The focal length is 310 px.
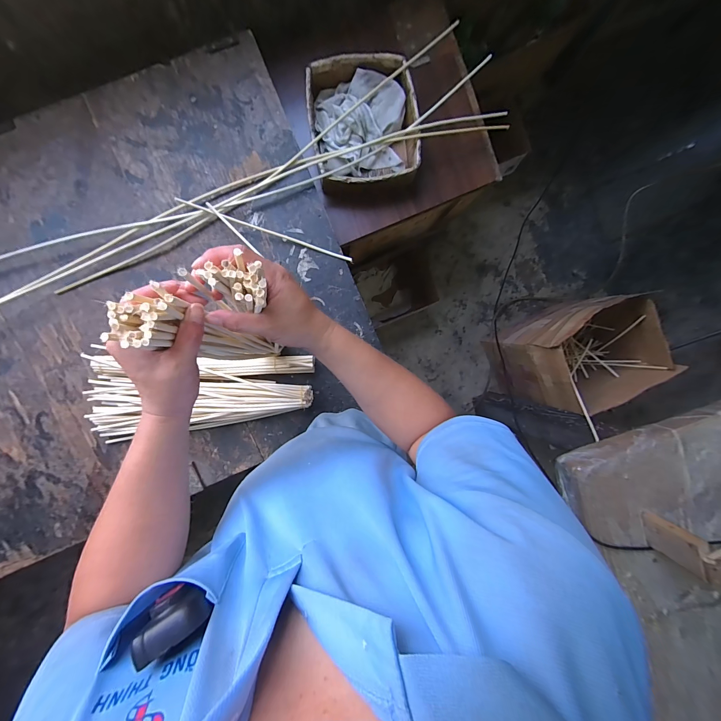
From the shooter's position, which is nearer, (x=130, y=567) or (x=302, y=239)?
(x=130, y=567)

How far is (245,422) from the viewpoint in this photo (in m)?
0.755

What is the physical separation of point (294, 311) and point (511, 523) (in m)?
0.267

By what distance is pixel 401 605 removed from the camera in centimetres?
19.9

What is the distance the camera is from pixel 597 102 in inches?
44.87

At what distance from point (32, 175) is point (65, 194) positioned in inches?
2.93

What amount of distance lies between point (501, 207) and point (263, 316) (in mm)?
1370

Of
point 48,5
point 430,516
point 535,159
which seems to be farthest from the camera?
point 535,159

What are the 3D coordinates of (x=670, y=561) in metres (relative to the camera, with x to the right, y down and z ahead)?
(0.667, 0.431, 0.660)

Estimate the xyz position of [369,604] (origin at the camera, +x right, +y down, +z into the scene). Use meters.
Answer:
(0.006, 0.166, 0.209)

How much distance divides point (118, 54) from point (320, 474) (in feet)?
3.582

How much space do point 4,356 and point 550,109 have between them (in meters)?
1.901

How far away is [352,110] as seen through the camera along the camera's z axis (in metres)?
0.697

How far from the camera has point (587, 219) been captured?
1.383 metres

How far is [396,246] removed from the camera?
119.6cm

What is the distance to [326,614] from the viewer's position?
0.656 feet

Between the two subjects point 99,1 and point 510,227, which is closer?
point 99,1

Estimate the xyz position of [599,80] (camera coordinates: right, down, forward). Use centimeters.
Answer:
(84.6, -99.1, 108.9)

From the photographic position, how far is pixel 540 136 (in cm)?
125.2

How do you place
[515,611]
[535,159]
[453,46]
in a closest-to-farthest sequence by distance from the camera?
[515,611] < [453,46] < [535,159]

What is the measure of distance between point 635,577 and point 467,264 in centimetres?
115.7

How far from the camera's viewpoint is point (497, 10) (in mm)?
1028

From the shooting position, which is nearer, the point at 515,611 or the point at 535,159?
the point at 515,611
